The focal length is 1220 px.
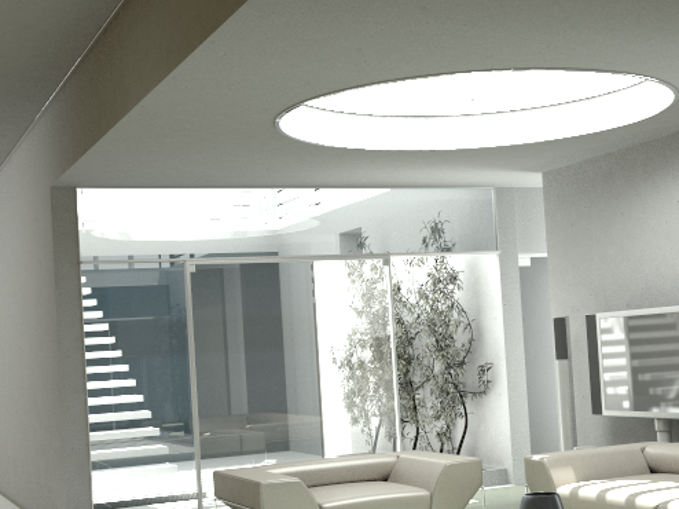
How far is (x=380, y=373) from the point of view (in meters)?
10.4

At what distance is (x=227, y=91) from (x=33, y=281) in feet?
15.3

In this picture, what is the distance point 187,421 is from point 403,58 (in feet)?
15.5

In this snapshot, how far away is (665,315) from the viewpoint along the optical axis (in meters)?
8.32

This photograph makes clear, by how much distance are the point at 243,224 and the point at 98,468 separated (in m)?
2.26

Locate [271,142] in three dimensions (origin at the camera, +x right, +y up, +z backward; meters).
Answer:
(-0.44, 0.73, -8.10)

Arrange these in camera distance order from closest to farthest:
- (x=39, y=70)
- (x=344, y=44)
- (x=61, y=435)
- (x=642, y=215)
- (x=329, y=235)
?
(x=344, y=44), (x=39, y=70), (x=642, y=215), (x=61, y=435), (x=329, y=235)

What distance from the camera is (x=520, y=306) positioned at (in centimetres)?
1100

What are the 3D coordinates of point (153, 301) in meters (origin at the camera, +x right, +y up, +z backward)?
(-1.47, -0.38, -9.78)

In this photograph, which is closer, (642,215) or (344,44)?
(344,44)

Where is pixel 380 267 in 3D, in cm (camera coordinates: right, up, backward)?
(35, -11, -1049)

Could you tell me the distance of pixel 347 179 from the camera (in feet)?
32.9

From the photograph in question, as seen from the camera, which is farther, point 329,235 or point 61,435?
point 329,235

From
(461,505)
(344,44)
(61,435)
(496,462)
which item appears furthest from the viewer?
(496,462)

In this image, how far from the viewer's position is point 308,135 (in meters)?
8.10

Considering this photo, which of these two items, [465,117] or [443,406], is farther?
[443,406]

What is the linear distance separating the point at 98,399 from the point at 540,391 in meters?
4.09

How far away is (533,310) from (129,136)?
491 cm

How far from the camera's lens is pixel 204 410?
980 centimetres

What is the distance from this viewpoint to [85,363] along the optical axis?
31.3ft

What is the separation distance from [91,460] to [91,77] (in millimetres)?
3154

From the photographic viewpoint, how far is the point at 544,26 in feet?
18.0

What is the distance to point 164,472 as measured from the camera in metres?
9.68
